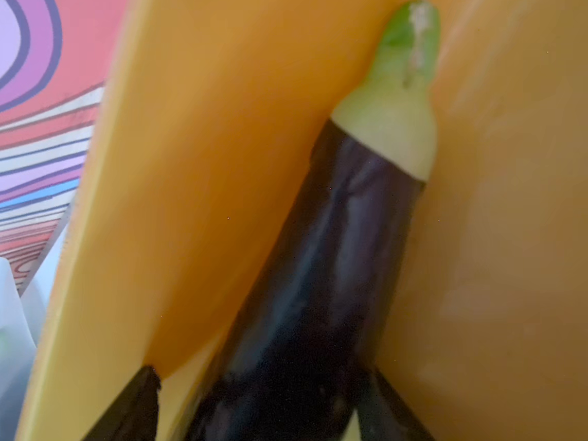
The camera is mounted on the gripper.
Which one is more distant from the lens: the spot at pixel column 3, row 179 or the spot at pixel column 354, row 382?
spot at pixel column 3, row 179
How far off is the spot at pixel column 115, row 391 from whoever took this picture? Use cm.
8.8
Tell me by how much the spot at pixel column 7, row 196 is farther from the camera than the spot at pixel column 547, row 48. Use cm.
19.4
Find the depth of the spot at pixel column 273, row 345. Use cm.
8.0
